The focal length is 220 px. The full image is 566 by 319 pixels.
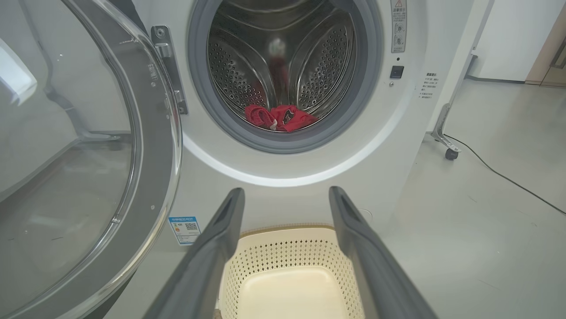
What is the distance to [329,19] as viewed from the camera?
53.0 centimetres

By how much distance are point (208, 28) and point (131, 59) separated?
5.75 inches

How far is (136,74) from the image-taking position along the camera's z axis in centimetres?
21.5

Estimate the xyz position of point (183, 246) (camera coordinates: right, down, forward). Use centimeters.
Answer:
(-24.4, 23.0, 54.4)

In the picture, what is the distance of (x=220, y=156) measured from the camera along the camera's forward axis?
1.416 ft

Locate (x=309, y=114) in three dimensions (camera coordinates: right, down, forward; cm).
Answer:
(6.2, -8.9, 47.9)

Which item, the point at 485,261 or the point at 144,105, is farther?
the point at 485,261

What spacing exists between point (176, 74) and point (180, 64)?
1.8 centimetres

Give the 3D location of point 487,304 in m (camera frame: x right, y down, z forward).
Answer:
(0.452, 0.327, 0.449)

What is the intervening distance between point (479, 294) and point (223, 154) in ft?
2.131

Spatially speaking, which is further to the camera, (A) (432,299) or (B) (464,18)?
(A) (432,299)

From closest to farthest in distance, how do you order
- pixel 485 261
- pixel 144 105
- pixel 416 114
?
pixel 144 105 → pixel 416 114 → pixel 485 261

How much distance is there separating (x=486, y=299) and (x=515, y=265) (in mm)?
175

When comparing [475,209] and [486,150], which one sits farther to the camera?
[486,150]

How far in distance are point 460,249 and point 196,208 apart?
0.691 m

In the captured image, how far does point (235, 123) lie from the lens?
398 millimetres

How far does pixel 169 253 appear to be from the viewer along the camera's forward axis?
0.539m

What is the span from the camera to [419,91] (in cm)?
36.7

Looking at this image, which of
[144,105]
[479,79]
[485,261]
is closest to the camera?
[144,105]

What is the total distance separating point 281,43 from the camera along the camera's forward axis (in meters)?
0.619

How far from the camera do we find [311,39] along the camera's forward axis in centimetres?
57.4

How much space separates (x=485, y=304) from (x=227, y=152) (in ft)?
2.122

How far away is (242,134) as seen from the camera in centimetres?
41.0
